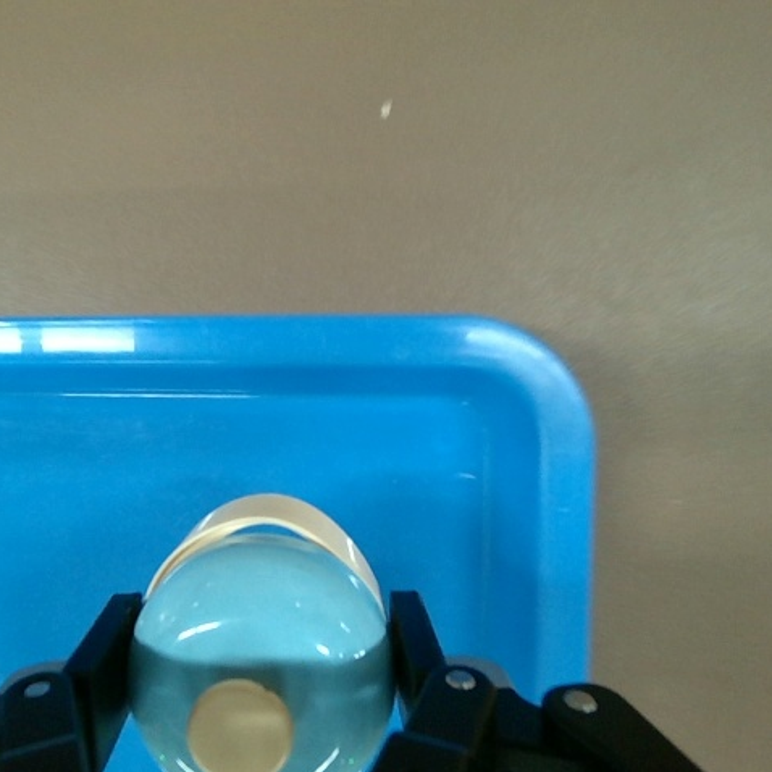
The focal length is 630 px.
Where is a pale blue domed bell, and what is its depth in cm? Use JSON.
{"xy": [262, 680], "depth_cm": 11.9}
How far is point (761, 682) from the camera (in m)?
0.20
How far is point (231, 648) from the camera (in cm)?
12.1
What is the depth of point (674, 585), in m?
0.20
